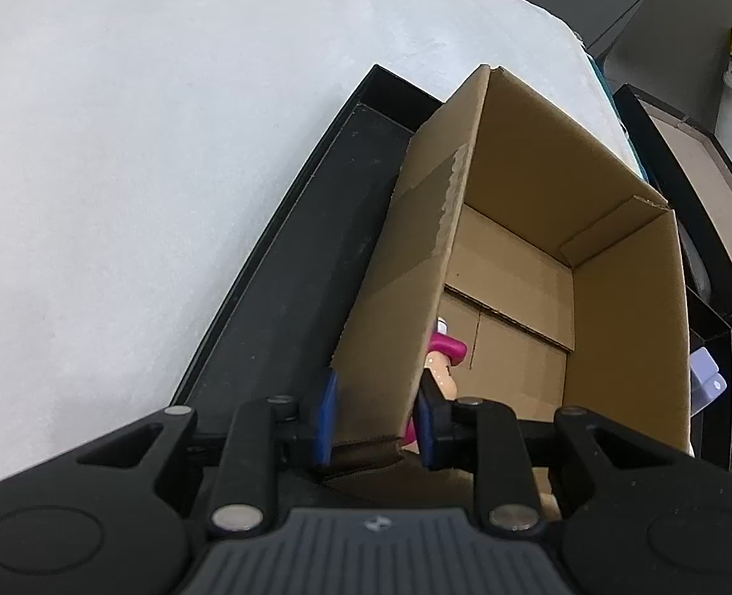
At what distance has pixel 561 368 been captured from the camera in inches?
10.85

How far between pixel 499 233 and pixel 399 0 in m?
0.269

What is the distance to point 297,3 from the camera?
333mm

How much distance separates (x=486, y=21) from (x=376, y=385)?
18.18 inches

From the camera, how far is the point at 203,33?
28.3cm

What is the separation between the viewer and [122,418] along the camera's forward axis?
0.186 m

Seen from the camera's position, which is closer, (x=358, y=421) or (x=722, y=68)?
(x=358, y=421)

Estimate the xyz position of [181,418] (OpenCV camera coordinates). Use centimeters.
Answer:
(-3.7, 2.5, 8.9)

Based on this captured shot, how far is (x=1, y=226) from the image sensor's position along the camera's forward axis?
7.36 inches

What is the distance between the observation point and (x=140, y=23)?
264mm

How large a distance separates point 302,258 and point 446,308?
0.084 m

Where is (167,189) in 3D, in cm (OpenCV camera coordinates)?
(-10.7, -5.7, 23.5)

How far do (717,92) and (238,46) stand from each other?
90.7 centimetres

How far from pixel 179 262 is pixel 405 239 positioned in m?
0.114

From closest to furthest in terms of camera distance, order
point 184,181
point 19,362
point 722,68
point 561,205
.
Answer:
point 19,362 → point 184,181 → point 561,205 → point 722,68

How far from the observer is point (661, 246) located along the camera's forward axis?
0.241 meters

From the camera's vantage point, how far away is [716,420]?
33.8 cm

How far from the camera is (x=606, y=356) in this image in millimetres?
247

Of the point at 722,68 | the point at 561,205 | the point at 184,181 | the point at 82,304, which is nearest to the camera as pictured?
the point at 82,304

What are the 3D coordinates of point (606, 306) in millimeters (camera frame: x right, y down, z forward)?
(147, 7, 264)

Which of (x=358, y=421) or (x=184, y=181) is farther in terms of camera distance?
(x=184, y=181)

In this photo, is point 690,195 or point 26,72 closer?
point 26,72

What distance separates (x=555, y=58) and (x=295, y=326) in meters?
0.459
